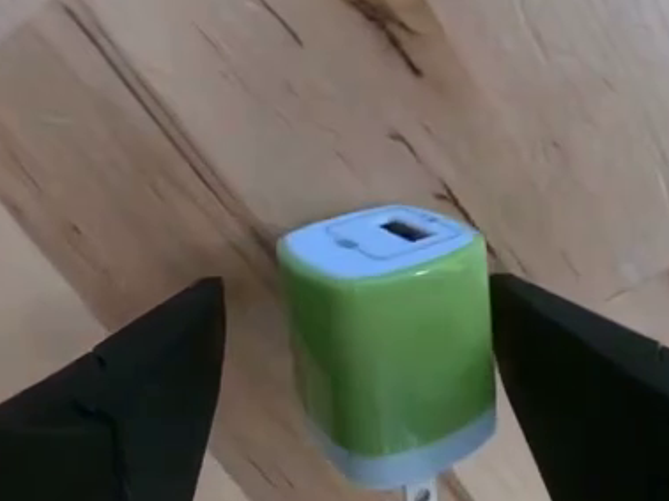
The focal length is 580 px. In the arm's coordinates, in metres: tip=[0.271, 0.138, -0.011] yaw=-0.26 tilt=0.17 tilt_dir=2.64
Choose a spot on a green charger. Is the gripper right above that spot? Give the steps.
Green charger: pixel (392, 344)
Going straight down, the gripper lands at: (371, 299)
Error right in the image ~ 0.005 m
Error up in the image ~ 0.006 m (measured parallel to the ground, though from here the point appears below the landing spot)
Image right, in the arm's axes = (cos(yaw), sin(yaw)) = (cos(-0.26), sin(-0.26)) = (0.966, -0.257)
Image up, in the arm's axes = (-sin(yaw), cos(yaw)) = (0.257, 0.966)
Move = error right * image right + error up * image up = 0.005 * (0.966, -0.257) + 0.006 * (0.257, 0.966) = (0.006, 0.005) m
Target = tip + move = (0.271, 0.138) + (0.006, 0.005) = (0.277, 0.143) m
Distance to move = sqrt(0.006**2 + 0.005**2) = 0.008 m
Lined up (within 0.02 m)? 0.008 < 0.02, so yes
